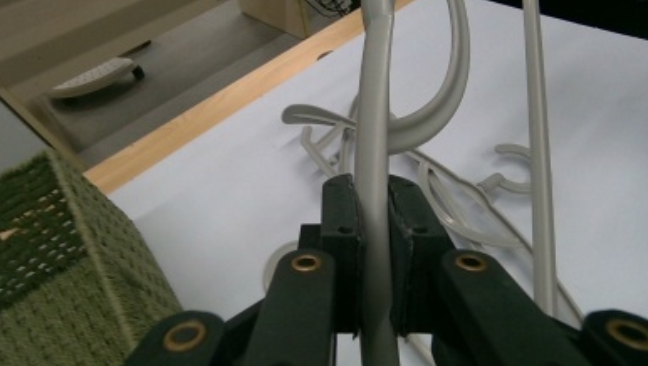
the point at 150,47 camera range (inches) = 76.2
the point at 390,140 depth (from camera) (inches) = 4.9
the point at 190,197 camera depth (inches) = 16.2
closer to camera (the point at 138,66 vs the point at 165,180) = point at 165,180
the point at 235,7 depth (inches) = 82.0
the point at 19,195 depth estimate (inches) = 12.4
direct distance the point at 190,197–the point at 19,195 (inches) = 5.8
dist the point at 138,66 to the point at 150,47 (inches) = 9.4
